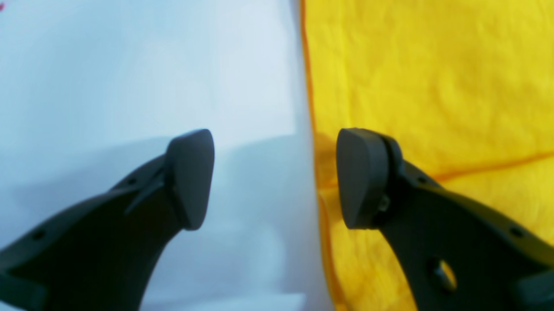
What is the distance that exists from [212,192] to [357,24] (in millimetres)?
122

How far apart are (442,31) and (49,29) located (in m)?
0.22

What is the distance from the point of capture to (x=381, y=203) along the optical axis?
8.1cm

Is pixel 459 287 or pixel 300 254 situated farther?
pixel 300 254

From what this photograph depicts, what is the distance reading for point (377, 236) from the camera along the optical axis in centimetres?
13.2

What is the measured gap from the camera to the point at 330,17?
12.3cm

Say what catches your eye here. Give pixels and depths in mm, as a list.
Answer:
- yellow cloth (432,77): 126 mm

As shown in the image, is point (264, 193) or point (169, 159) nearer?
point (169, 159)

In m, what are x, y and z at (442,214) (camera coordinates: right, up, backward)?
(0.043, -0.015, -0.062)

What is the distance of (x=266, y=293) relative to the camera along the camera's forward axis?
0.457ft

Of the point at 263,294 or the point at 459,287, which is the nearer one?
the point at 459,287

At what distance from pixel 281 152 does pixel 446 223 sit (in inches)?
3.29

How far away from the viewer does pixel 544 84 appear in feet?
0.40

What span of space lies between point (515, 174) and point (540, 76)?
0.05 meters

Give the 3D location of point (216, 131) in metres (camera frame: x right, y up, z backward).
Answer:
(-0.037, 0.015, -0.132)

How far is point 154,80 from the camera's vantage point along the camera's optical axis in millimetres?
133

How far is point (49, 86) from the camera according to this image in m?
0.14

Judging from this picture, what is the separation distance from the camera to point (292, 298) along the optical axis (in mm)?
136
